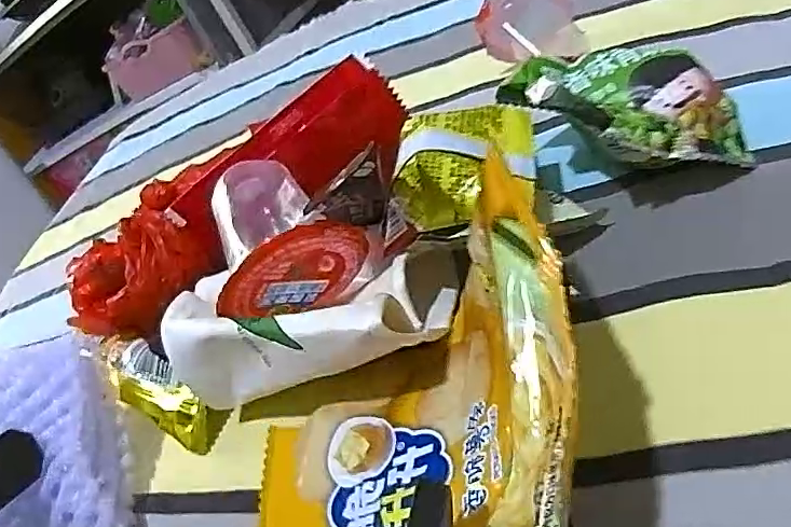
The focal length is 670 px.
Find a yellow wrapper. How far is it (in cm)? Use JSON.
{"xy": [440, 157], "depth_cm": 17.9}
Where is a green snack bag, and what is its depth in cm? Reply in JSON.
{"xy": [650, 105], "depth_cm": 18.3}
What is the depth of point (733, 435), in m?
0.137
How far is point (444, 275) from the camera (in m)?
0.178
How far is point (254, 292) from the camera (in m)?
0.167
